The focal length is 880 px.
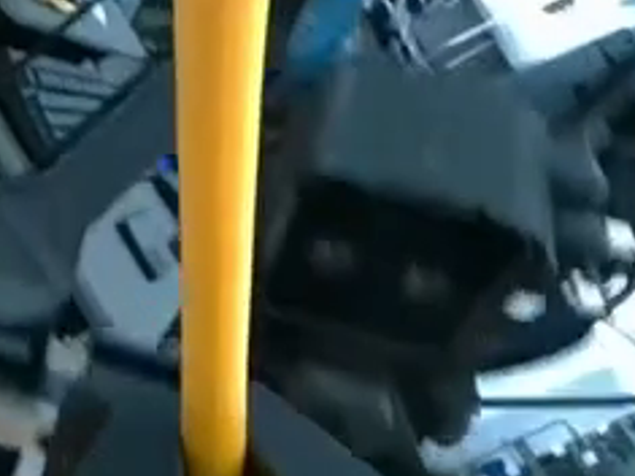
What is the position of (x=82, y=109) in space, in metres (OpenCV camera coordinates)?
(-0.253, -0.139, 0.918)

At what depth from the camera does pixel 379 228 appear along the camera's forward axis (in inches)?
6.83

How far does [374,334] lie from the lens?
18.9cm

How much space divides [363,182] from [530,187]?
0.034 meters

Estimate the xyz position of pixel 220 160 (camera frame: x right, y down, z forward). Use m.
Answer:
(-0.008, -0.006, 0.074)

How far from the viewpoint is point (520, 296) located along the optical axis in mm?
184

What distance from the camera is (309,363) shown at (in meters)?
0.189

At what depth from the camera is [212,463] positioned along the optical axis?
86 mm

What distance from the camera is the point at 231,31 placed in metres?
0.070

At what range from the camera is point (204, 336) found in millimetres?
81

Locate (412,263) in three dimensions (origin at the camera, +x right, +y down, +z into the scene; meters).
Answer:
(0.017, 0.005, 0.178)

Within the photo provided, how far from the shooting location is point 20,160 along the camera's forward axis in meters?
0.784

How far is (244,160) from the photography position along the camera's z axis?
0.247 ft
